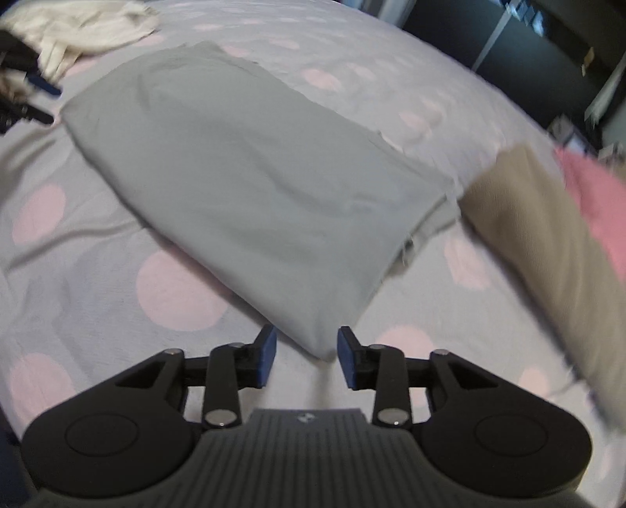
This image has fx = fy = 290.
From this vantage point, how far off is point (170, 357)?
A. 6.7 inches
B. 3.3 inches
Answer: B. 3.3 inches
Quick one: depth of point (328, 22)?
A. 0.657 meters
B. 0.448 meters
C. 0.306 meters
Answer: A. 0.657 meters
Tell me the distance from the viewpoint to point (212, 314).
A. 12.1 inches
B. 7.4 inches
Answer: B. 7.4 inches
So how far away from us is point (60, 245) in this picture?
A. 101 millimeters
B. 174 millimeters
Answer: B. 174 millimeters
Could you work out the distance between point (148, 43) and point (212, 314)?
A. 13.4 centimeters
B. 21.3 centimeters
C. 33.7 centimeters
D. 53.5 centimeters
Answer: D. 53.5 centimeters
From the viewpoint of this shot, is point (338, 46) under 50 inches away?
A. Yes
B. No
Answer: A. Yes
